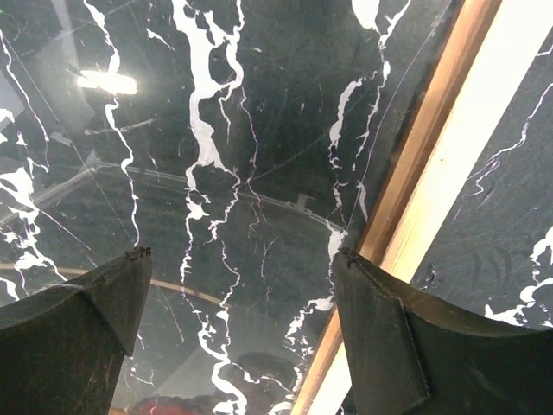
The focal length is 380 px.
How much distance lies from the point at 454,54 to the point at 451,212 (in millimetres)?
64

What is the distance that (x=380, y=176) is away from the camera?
5.93 inches

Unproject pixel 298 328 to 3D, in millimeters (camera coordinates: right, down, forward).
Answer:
(12, 66, 205)

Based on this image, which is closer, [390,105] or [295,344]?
[390,105]

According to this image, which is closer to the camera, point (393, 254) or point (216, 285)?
point (393, 254)

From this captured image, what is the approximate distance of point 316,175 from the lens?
154 millimetres

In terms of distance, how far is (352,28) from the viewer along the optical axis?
123 millimetres

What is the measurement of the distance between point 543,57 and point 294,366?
0.19 meters

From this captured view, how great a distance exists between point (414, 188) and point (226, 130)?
73 mm

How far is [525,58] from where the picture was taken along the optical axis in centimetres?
10.5

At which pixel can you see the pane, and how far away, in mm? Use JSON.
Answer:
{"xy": [151, 130], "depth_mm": 150}

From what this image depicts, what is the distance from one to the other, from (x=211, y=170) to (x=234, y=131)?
2.1cm

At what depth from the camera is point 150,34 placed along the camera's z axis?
5.13 inches

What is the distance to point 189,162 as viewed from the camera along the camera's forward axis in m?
0.16

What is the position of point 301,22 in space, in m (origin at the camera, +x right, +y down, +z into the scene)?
(0.008, -0.061, 0.124)

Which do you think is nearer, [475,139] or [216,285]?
[475,139]

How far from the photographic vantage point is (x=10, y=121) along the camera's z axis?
0.508 ft

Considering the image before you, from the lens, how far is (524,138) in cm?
13.7
